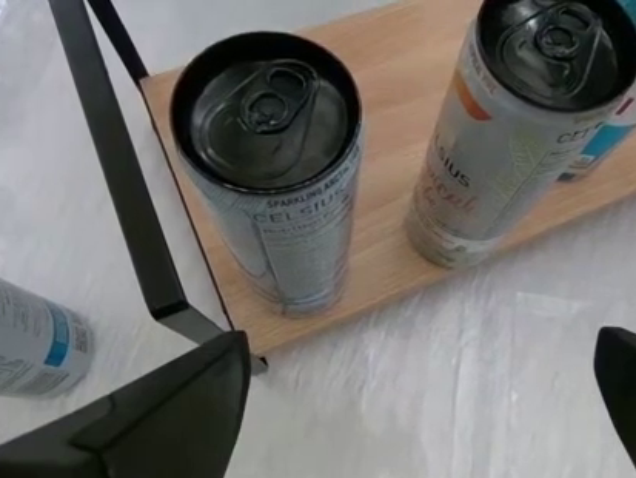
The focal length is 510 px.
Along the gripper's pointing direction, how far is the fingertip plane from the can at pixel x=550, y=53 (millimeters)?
77 mm ahead.
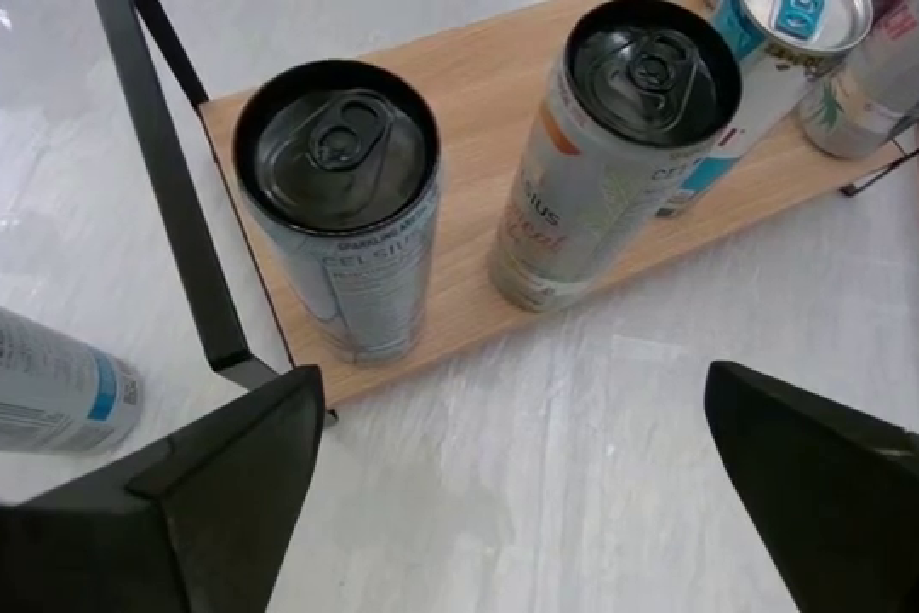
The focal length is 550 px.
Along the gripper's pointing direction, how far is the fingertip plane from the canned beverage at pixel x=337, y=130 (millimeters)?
59 mm ahead.
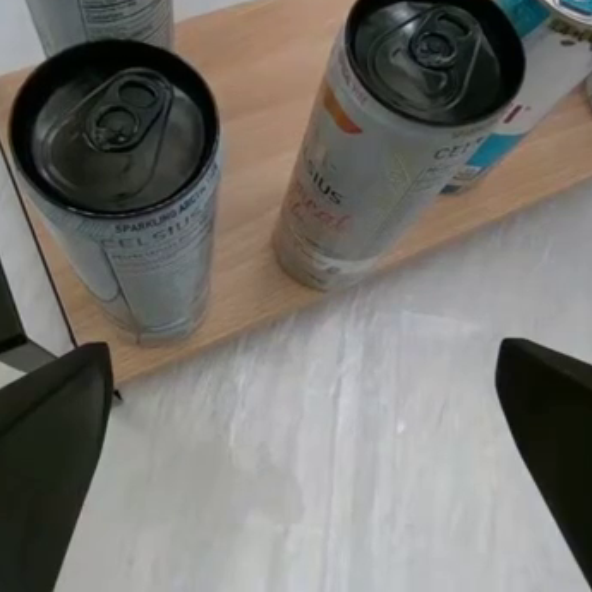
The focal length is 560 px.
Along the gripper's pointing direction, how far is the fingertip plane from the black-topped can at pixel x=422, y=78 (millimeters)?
78 mm ahead.
